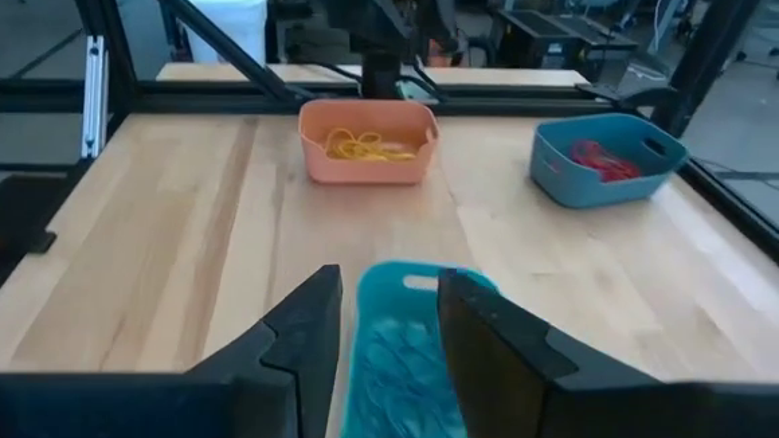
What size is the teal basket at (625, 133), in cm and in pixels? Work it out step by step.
Physical size ~ 16.7 cm
Edge pixels: (531, 170), (685, 148)
Apparent size = sqrt((685 - 531)**2 + (170 - 148)**2) = 156 px
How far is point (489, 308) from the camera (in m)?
0.081
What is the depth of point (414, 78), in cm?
64.4
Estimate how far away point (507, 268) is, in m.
0.408
